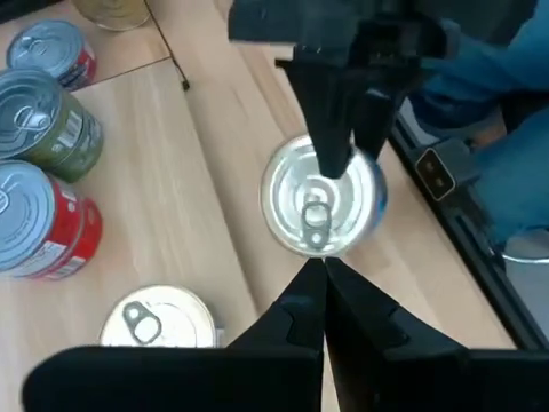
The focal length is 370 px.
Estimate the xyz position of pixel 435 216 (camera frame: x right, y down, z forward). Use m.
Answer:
(0.156, 0.011, 0.351)

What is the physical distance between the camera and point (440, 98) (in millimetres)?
458

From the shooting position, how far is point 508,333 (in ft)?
1.013

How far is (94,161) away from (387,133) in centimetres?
25.9

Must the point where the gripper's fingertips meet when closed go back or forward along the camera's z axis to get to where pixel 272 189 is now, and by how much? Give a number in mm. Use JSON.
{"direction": "forward", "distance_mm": 142}

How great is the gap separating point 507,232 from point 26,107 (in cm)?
41.5

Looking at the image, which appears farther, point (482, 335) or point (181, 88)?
point (181, 88)

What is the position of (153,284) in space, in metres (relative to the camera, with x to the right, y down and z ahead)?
(-0.101, 0.066, 0.314)

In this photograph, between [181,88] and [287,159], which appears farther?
[181,88]

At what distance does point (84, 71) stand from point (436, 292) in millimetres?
427

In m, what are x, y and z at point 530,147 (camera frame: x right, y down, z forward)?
(0.229, -0.053, 0.319)

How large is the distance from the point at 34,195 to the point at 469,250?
1.193ft

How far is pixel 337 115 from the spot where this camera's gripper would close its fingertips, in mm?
129

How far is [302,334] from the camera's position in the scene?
60 millimetres

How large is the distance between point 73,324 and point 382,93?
0.990 ft

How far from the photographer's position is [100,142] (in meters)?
0.349

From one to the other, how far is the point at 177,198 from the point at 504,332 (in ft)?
1.014

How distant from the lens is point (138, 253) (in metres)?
0.323

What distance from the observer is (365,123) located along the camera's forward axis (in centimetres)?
26.0

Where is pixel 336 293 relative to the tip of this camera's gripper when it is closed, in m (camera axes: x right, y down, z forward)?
(-0.001, 0.000, -0.026)

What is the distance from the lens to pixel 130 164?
1.138 ft

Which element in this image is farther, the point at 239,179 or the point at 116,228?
the point at 239,179

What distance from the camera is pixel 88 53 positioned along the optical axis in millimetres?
418

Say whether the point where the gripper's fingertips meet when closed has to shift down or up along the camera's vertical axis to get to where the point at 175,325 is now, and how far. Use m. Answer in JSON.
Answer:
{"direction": "down", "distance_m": 0.074}

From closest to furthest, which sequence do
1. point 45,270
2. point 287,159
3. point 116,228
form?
1. point 287,159
2. point 45,270
3. point 116,228

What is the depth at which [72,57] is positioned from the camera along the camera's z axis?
401 mm

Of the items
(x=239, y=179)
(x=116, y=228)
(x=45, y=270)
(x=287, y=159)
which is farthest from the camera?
(x=239, y=179)
